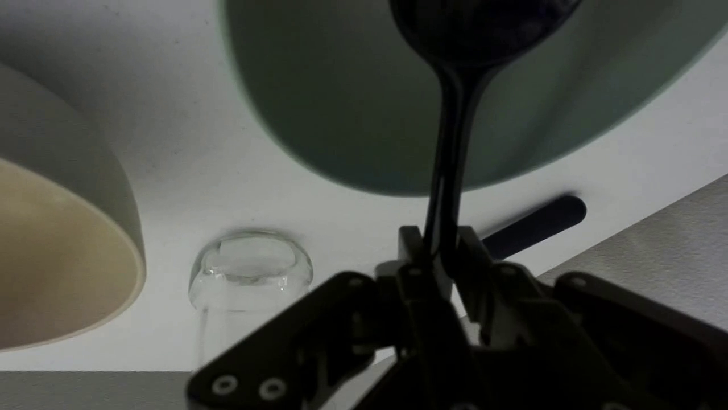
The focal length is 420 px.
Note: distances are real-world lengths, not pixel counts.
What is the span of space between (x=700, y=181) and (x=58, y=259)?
0.478 m

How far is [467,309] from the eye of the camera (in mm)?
145

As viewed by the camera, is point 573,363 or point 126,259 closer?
point 573,363

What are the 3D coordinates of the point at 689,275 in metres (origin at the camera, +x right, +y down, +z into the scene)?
(0.432, 0.090, 0.555)

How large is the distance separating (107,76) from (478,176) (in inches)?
6.33

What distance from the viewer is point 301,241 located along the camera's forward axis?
31.4 centimetres

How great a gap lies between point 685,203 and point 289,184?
1.865 ft

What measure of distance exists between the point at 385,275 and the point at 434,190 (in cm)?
3.8

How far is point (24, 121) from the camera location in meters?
0.132

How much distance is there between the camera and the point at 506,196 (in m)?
0.322

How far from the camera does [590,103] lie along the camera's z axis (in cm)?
17.0

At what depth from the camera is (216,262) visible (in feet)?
0.920

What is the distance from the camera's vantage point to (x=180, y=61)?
0.178 meters

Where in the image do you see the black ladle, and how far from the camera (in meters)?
(452,143), 0.140 meters

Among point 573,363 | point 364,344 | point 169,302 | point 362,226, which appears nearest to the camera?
point 573,363

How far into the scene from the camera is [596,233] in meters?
0.412

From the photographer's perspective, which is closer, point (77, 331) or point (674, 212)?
point (77, 331)

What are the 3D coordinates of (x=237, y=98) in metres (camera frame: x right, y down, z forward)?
(-0.060, -0.052, 0.199)
